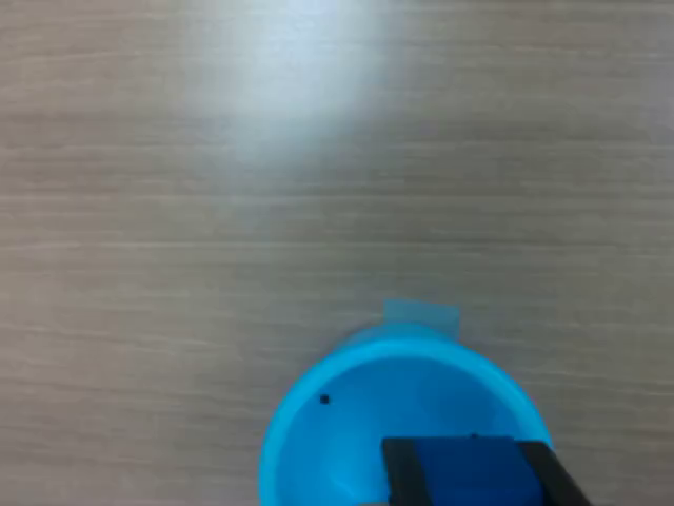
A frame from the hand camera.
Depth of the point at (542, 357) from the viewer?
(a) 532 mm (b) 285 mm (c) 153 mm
b

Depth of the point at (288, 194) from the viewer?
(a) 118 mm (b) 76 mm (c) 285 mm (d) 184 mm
c

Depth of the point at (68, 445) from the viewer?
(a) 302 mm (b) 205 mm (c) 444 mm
a

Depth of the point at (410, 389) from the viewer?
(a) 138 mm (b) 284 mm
b

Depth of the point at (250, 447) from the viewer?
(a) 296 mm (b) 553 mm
a

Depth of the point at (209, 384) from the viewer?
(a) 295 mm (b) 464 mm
a

